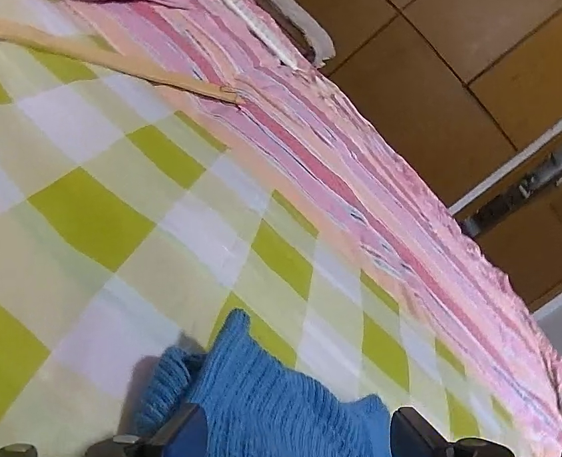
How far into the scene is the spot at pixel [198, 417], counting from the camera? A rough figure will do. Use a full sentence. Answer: The estimated depth of the spot at pixel [198, 417] from the camera is 0.13 meters.
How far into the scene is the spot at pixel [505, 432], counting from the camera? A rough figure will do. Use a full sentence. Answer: The estimated depth of the spot at pixel [505, 432] from the camera is 0.46 meters.
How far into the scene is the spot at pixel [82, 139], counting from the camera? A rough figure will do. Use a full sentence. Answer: The estimated depth of the spot at pixel [82, 139] from the camera is 0.27 meters.
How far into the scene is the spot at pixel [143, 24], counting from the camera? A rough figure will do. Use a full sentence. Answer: The estimated depth of the spot at pixel [143, 24] from the camera is 0.52 meters.
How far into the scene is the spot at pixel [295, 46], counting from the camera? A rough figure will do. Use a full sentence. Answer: The estimated depth of the spot at pixel [295, 46] from the camera is 1.19 meters.
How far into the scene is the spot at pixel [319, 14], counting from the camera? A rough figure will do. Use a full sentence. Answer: The estimated depth of the spot at pixel [319, 14] from the camera is 1.99 meters.
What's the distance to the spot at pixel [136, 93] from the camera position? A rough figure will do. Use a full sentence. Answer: The picture puts the spot at pixel [136, 93] at a depth of 0.39 meters.
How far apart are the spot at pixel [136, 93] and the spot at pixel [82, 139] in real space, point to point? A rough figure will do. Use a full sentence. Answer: The distance of the spot at pixel [136, 93] from the spot at pixel [82, 139] is about 0.13 meters.
